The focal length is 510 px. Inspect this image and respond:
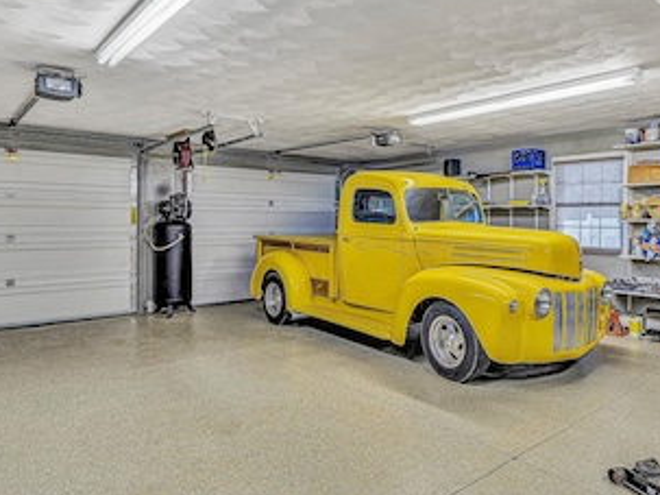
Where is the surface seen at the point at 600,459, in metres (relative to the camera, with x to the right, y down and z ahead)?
(1.53, 1.18, 2.67)

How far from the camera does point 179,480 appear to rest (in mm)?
2758

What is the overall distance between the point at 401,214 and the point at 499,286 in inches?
55.6

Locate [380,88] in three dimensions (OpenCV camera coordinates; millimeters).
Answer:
(511, -1459, 4556)

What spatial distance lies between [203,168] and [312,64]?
4732 mm

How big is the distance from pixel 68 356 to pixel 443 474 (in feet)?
13.8

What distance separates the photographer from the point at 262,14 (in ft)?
9.73

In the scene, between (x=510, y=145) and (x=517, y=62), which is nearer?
(x=517, y=62)

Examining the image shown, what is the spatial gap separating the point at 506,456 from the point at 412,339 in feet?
8.64

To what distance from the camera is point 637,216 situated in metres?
5.57

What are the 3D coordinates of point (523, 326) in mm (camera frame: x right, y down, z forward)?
(1523, 595, 3721)

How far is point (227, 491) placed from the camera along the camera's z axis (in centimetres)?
261

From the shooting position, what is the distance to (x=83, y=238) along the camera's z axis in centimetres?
753

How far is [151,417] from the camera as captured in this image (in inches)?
145

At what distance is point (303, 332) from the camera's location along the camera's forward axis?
6.29m

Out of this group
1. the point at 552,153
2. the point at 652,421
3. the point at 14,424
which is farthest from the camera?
the point at 552,153

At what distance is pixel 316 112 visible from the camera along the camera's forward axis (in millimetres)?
5642

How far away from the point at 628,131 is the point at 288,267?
14.6 feet

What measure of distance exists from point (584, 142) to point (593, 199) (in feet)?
2.55

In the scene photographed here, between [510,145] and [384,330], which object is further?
[510,145]

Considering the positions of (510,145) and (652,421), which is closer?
(652,421)

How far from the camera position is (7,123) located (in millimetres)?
6736

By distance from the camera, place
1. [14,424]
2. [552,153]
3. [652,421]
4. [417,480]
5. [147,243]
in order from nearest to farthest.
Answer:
[417,480] → [652,421] → [14,424] → [552,153] → [147,243]
